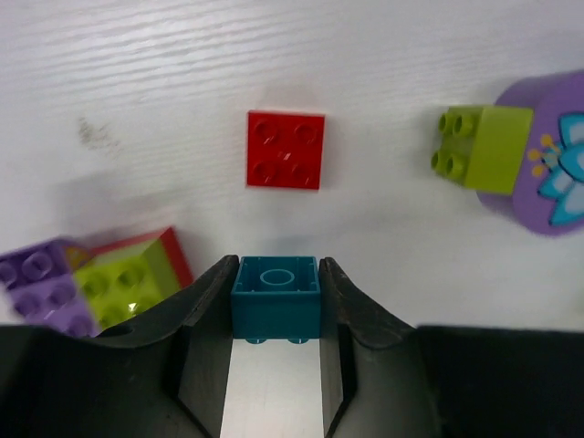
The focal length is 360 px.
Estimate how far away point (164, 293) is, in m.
0.15
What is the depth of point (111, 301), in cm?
14.6
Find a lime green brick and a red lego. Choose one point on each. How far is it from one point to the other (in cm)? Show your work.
Lime green brick: pixel (479, 155), depth ≈ 13.2 cm
Red lego: pixel (285, 141), depth ≈ 14.3 cm
Gap in the image plane ≈ 7.3 cm
Depth gap = 14.3 - 13.2 = 1.1 cm
Total distance = sqrt(gap in the image plane^2 + depth gap^2) = sqrt(7.3^2 + 1.1^2) = 7.4 cm
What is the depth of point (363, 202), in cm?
17.0
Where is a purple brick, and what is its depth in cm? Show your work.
Position in the image: (51, 303)
Edges: (26, 321), (85, 302)
Apparent size = sqrt((85 - 26)^2 + (321 - 302)^2) = 62 px
Physical size ≈ 2.6 cm
Distance = focal length * physical size / apparent size = 360 * 2.6 / 62 = 15.1 cm
